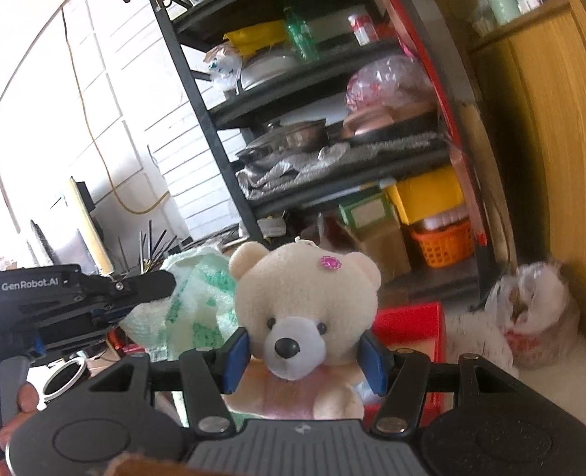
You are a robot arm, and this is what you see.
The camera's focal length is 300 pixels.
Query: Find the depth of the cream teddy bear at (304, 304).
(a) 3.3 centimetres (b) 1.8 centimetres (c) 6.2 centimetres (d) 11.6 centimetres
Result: (d)
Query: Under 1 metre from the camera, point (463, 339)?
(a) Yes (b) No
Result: (a)
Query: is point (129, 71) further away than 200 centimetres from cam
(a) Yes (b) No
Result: (b)
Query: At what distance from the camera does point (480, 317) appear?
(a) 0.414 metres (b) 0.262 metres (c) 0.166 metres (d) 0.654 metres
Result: (a)
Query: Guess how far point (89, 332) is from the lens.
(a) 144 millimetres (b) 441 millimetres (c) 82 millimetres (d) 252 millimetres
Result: (a)
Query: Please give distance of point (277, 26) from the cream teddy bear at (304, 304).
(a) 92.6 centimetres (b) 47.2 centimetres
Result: (a)
